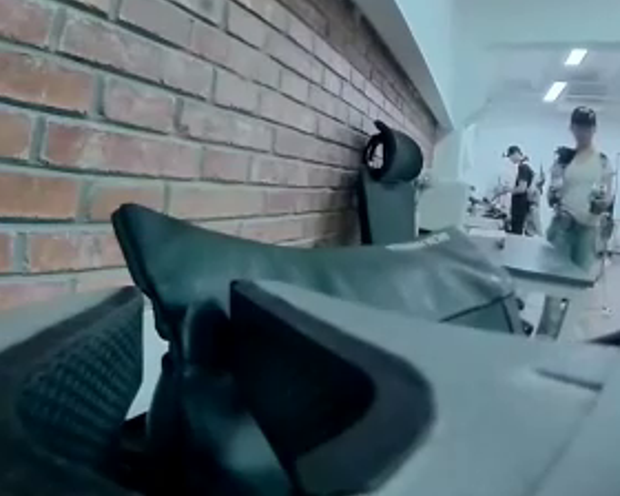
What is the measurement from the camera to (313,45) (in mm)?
652

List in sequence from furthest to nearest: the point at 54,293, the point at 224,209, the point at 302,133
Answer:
1. the point at 302,133
2. the point at 224,209
3. the point at 54,293

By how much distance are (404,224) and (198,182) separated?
2.735ft

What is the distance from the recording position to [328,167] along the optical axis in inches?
33.42

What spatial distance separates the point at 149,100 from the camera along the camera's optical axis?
33.5 cm

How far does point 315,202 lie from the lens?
2.703 ft

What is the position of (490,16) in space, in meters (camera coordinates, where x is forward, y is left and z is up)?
(2.070, -1.429, 1.486)

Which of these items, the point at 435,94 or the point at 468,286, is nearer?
the point at 468,286

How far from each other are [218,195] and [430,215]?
130.5 centimetres

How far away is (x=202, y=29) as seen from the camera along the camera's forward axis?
1.222ft

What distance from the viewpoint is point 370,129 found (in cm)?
110.1

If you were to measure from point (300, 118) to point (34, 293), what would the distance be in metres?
0.57

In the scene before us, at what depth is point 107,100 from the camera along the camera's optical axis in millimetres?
286

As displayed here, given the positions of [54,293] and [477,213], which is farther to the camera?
[477,213]

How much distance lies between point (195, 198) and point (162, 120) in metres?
0.13

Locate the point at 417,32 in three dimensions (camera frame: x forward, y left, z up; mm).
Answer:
(940, -381, 630)

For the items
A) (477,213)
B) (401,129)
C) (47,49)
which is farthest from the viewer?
(477,213)

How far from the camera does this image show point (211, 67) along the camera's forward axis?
1.342 feet

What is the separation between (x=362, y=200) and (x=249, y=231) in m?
0.35

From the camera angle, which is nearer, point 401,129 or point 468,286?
point 468,286

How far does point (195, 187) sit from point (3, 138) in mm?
272

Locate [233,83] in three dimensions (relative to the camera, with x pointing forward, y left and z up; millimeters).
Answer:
(460, 106, 247)

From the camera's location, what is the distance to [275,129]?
59.5cm
